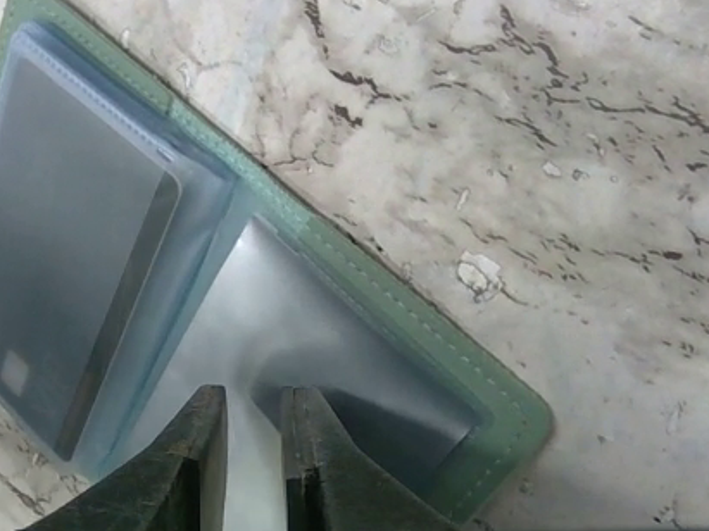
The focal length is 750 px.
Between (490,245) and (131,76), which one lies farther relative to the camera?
(131,76)

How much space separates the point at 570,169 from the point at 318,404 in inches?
2.23

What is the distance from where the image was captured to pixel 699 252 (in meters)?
0.113

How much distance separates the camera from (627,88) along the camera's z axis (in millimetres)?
116

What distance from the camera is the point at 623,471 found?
4.82 inches

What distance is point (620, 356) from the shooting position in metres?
0.121

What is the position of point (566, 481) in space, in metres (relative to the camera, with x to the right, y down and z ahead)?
(0.036, 0.037, 0.128)

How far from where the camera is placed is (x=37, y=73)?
0.183 meters

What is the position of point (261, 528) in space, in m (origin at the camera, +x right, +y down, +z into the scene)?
(-0.021, 0.058, 0.161)

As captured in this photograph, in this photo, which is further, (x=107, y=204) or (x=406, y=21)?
(x=107, y=204)

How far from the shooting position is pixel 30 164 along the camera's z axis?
188mm

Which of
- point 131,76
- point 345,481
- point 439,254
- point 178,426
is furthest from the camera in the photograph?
point 131,76

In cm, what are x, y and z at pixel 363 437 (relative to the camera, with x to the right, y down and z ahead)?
(0.1, 3.4, 14.6)

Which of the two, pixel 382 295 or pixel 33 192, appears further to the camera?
pixel 33 192

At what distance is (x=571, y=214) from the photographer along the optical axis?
0.402 ft

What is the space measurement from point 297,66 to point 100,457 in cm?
11.6

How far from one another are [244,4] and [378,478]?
102 mm

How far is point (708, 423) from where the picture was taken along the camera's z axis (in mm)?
115

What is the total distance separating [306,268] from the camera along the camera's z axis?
15.0 centimetres

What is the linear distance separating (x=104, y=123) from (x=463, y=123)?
0.088 metres

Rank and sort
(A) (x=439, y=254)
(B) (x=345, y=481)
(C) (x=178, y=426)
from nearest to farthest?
(B) (x=345, y=481)
(C) (x=178, y=426)
(A) (x=439, y=254)

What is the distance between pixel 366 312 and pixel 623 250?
48mm

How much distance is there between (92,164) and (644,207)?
12.3 centimetres
